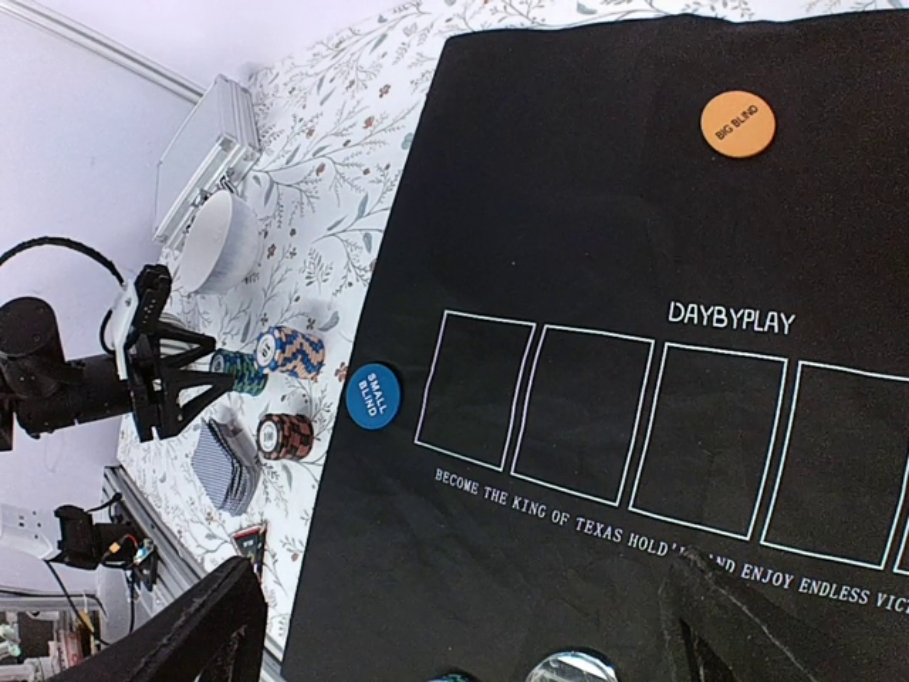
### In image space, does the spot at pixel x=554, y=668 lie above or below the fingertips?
below

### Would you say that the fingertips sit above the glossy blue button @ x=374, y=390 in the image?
no

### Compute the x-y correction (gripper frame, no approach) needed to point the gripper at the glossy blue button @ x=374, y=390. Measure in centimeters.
left 6.2, down 9.9

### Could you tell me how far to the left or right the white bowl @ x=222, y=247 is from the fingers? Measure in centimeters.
left 23.6

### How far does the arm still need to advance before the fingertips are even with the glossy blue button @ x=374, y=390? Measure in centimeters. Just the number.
24.4

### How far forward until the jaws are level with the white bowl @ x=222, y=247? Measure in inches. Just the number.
14.9

